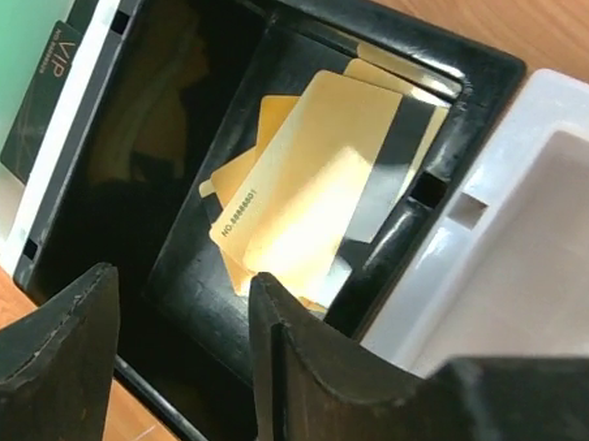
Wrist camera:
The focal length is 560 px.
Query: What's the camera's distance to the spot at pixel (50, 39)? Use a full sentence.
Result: The photo places the spot at pixel (50, 39) at a depth of 27.7 centimetres.
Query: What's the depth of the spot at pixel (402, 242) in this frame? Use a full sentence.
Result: From the viewpoint of this photo, the spot at pixel (402, 242) is 14.4 centimetres away.
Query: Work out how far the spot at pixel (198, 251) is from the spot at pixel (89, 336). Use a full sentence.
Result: The real-world distance between the spot at pixel (198, 251) and the spot at pixel (89, 336) is approximately 14.8 centimetres.
